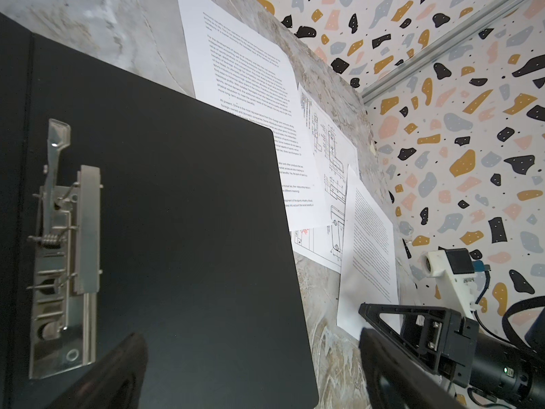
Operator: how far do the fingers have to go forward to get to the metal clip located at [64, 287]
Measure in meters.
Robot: 0.038 m
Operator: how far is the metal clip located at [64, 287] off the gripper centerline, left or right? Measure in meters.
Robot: left by 0.106 m
